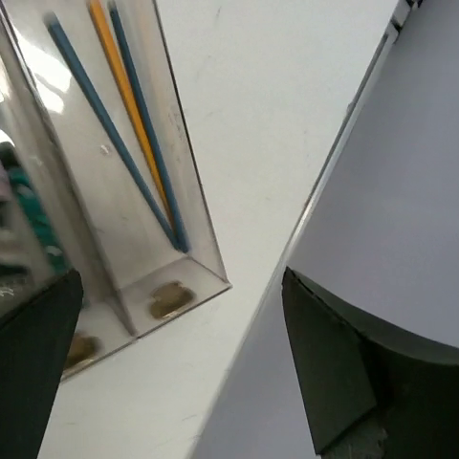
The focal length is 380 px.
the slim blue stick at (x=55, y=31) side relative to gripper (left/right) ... left
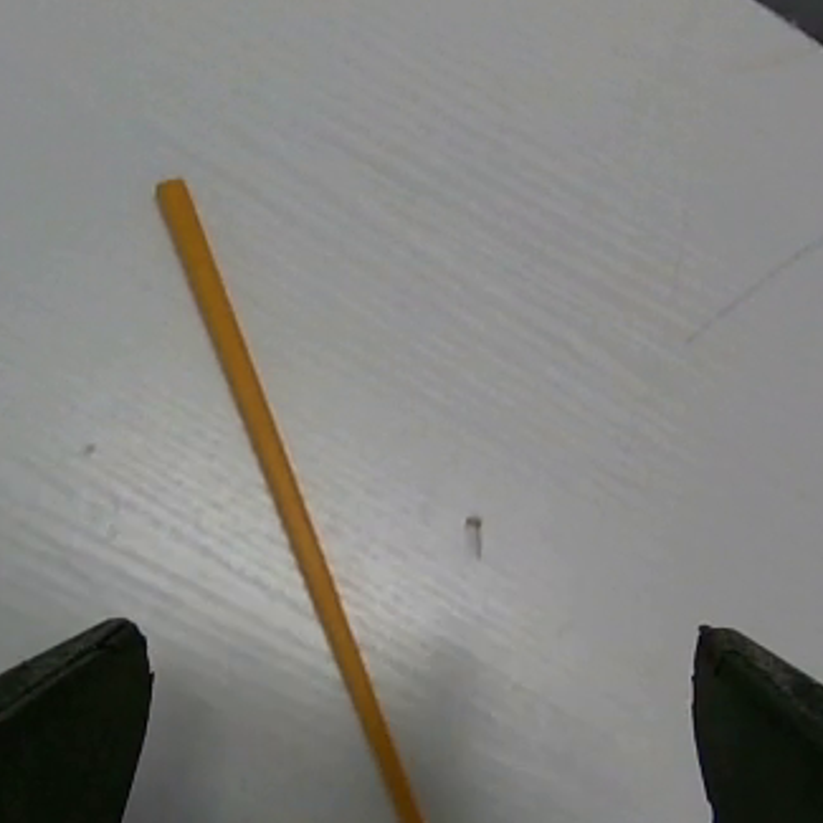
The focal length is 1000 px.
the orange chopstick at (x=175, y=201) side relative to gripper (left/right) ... left
